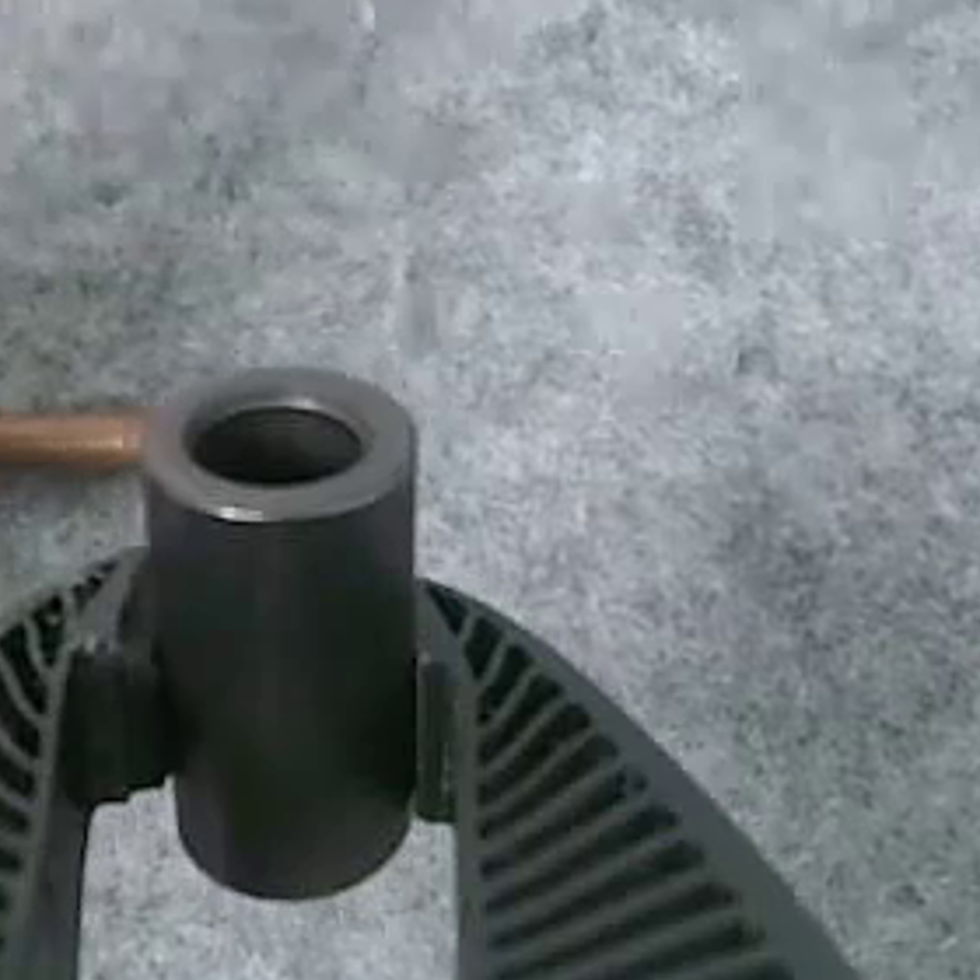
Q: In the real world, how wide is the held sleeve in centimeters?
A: 1.9 cm
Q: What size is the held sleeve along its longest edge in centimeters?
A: 4.2 cm
